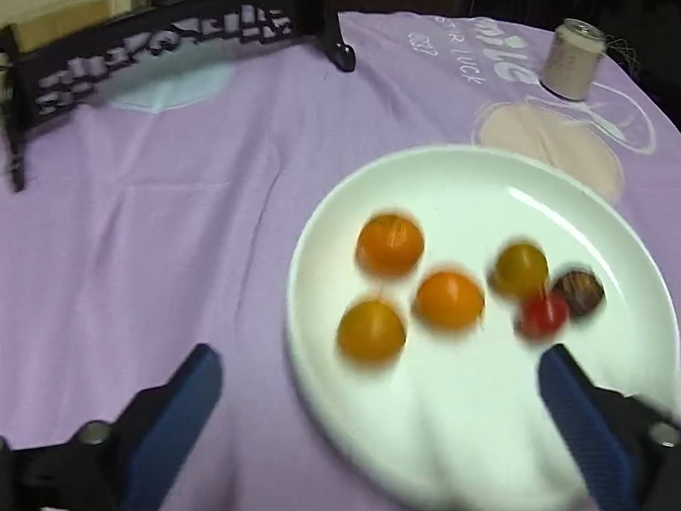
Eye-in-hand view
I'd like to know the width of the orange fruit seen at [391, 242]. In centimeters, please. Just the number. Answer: 4.0
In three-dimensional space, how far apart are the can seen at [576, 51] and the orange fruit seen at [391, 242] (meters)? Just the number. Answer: 0.349
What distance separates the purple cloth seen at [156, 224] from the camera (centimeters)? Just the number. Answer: 27.9
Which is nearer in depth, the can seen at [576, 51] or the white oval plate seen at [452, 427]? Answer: white oval plate
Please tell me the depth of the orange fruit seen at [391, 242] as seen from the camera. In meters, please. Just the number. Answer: 0.243
